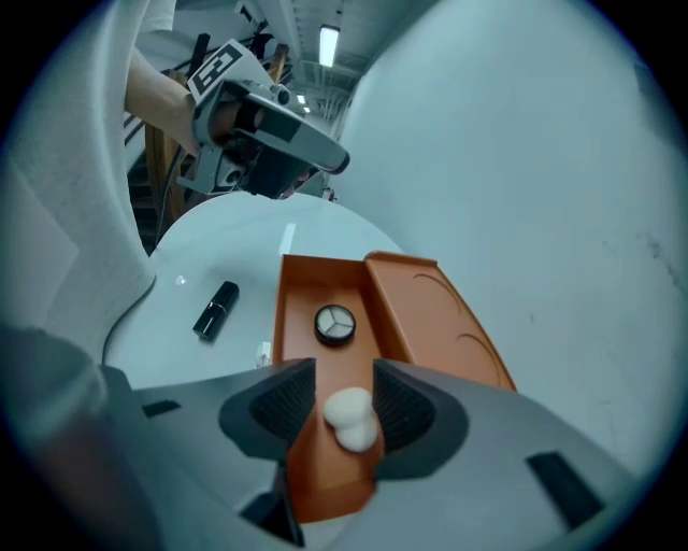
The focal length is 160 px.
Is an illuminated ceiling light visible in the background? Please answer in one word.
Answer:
Yes
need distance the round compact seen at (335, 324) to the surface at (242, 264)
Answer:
about 18.0 cm
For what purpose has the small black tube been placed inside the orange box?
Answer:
The small black tube is not inside the orange box; it is lying on the table beside it.
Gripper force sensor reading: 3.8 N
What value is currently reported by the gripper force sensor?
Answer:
The gripper force sensor reports a value of 3.8 N.
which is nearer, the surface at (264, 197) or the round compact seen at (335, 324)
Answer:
the round compact seen at (335, 324)
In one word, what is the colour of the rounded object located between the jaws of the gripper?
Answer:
White
